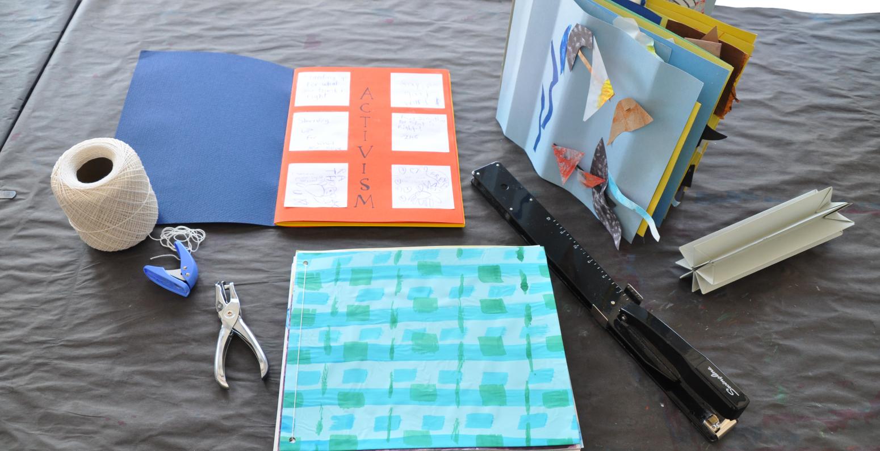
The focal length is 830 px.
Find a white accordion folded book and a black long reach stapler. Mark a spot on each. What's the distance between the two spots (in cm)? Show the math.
White accordion folded book: pixel (762, 239), depth: about 92.5 cm
Black long reach stapler: pixel (621, 310), depth: about 86.2 cm
Gap in the image plane: about 18.5 cm
Depth gap = 92.5 - 86.2 = 6.3 cm
Distance = sqrt(gap in the image plane^2 + depth gap^2) = sqrt(18.5^2 + 6.3^2) = 19.5 cm
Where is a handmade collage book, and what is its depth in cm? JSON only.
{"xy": [293, 141], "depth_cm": 104.4}
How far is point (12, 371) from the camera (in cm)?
83.3
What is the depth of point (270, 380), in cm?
83.7
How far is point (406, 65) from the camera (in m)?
1.17
